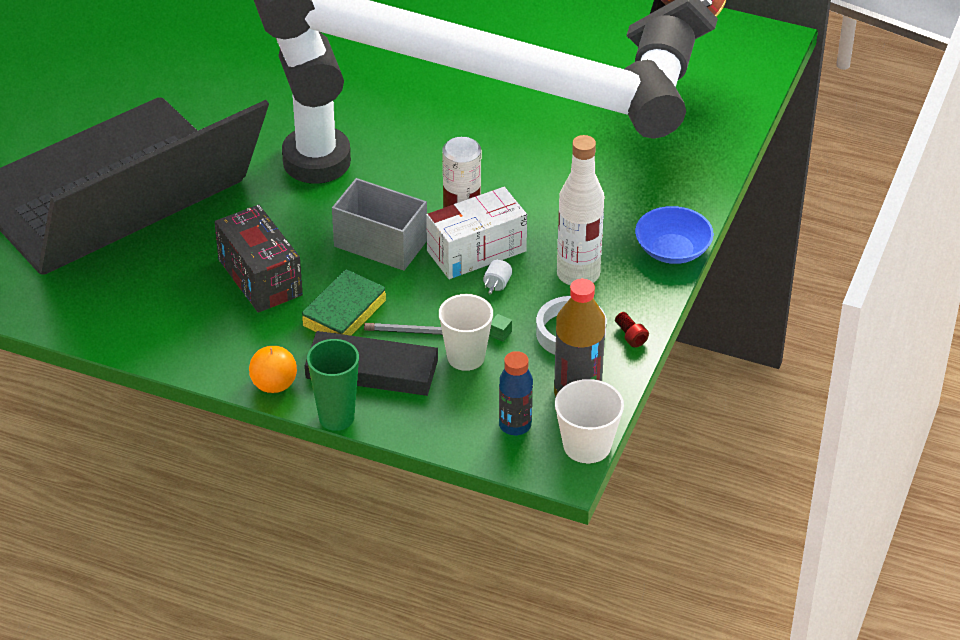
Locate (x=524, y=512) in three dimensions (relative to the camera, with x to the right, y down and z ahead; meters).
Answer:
(0.074, 0.321, 3.832)

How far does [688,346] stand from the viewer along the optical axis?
4112 millimetres

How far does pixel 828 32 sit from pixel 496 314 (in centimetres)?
190.6

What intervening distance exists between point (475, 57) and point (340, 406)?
531mm

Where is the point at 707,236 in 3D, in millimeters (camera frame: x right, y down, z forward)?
(315, -115, 3177)

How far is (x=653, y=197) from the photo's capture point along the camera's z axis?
10.730 feet

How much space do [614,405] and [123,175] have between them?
71.6 centimetres

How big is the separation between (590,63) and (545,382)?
45.1 centimetres

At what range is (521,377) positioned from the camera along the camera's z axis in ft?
9.44

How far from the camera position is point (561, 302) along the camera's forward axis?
10.119ft

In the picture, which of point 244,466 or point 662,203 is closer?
point 662,203

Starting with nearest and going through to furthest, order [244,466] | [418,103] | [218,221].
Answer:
[218,221], [418,103], [244,466]

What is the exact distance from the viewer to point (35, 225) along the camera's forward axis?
320.6cm

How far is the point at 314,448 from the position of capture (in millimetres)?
3934

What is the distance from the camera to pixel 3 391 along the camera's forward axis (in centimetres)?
402.9

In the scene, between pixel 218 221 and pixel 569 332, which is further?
pixel 218 221

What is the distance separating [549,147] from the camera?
334.9cm
